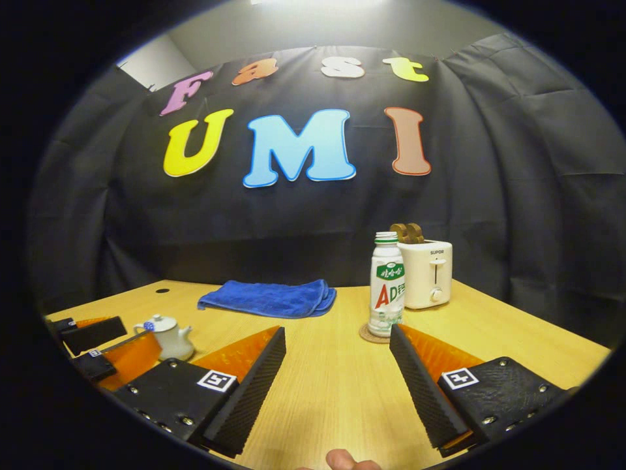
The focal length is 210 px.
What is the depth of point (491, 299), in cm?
40.5
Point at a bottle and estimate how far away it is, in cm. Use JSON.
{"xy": [387, 282], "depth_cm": 31.1}
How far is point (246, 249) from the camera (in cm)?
61.5
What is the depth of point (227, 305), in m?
0.442
